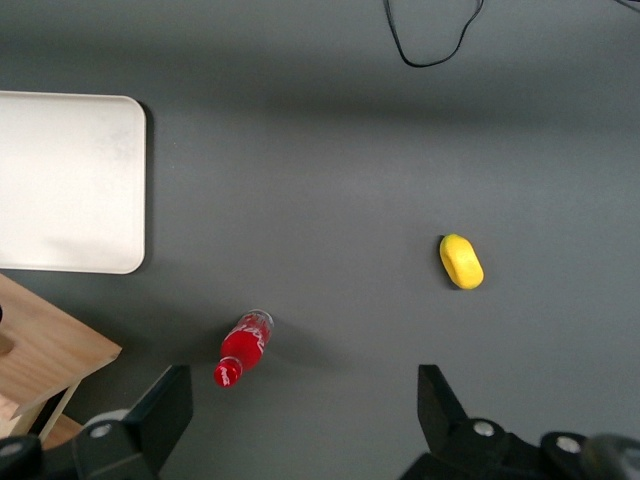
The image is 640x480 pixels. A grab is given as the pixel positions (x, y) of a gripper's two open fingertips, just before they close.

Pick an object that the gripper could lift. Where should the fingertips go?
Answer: [[214, 354], [251, 375]]

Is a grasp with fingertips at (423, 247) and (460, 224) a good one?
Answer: No

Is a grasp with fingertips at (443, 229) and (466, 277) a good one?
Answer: No

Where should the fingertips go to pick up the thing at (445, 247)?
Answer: [[441, 277], [478, 255]]

